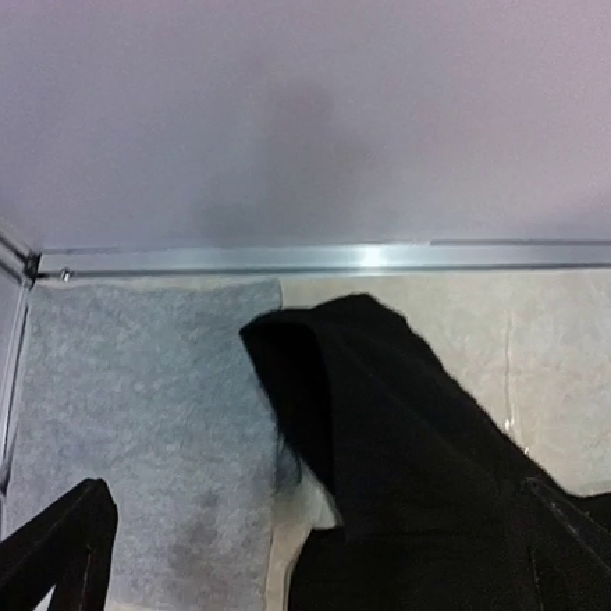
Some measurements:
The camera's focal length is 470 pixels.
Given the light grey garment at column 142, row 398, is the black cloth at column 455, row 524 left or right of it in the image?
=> right
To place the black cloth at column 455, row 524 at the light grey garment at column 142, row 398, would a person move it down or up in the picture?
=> up
